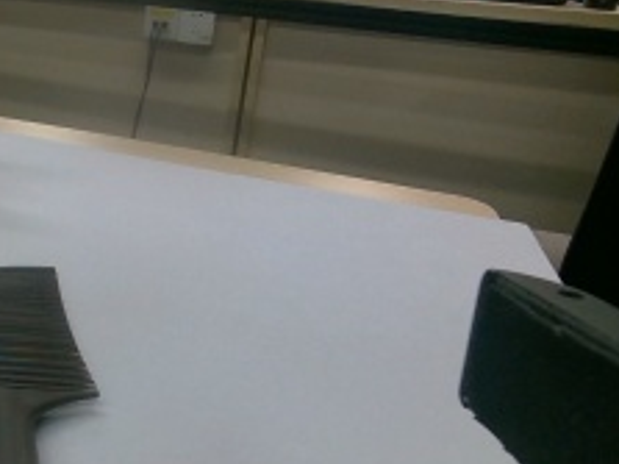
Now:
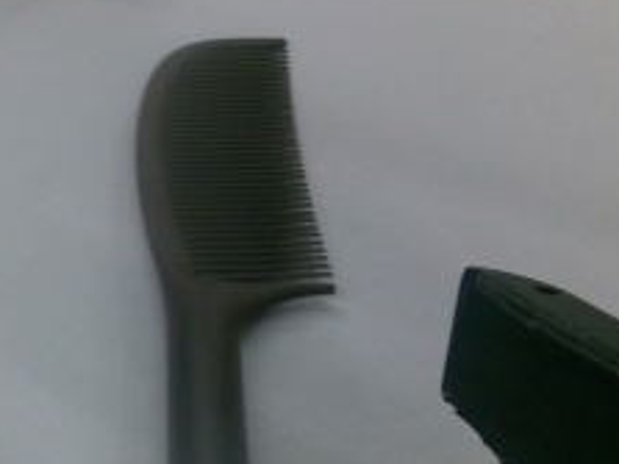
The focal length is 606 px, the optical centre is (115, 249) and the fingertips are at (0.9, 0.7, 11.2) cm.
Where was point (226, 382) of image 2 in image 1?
[29, 454]
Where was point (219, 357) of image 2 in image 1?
[23, 436]
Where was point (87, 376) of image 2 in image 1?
out of view
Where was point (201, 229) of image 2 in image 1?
[0, 364]
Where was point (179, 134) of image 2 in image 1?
out of view
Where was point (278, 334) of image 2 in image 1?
[59, 429]
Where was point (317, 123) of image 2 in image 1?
[80, 312]
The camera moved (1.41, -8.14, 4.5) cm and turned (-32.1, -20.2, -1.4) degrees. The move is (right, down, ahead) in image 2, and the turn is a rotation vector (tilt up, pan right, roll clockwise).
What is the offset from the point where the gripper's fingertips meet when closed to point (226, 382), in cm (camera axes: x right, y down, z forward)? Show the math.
Match in image 1: (29, 454)
Lens distortion: small
Corrected for the turn = (29, 454) rotated by (32.1, 20.2, 1.4) degrees = (250, 102)
Shift in y = 102 - 382 = -280 px
Pixels from centre = 102 - 249 = -147 px
Depth = (focal length × move down - pixels from centre × move ahead) / shift = (606 × (-8.14) - (-147) × 4.5) / (-280) = (-4932.84 - (-661.5)) / (-280) = -4271.34 / (-280) = 15.3 cm
Right of the camera = (x - centre x) × depth / focal length = (226 - 115) × 15.3 / 606 = 2.8 cm
Down from the camera = (y - centre y) × depth / focal length = (382 - 249) × 15.3 / 606 = 3.4 cm
Offset = (right, down, depth) - fingertips = (2.8, 3.4, 15.3) - (0.9, 0.7, 11.2) = (1.9, 2.7, 4.1) cm
Between the fingers? no
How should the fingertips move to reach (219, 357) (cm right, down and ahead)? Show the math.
Match in image 1: (23, 436)
Lens distortion: small
Corrected for the turn = (23, 436) rotated by (32.1, 20.2, 1.4) degrees = (245, 84)
Shift in y = 84 - 357 = -273 px
Pixels from centre = 84 - 249 = -165 px
Depth = (focal length × move down - pixels from centre × move ahead) / shift = (606 × (-8.14) - (-165) × 4.5) / (-273) = (-4932.84 - (-742.5)) / (-273) = -4190.34 / (-273) = 15.3 cm
Right of the camera = (x - centre x) × depth / focal length = (219 - 115) × 15.3 / 606 = 2.6 cm
Down from the camera = (y - centre y) × depth / focal length = (357 - 249) × 15.3 / 606 = 2.7 cm
Offset = (right, down, depth) - fingertips = (2.6, 2.7, 15.3) - (0.9, 0.7, 11.2) = (1.7, 2.0, 4.1) cm
Between the fingers? no
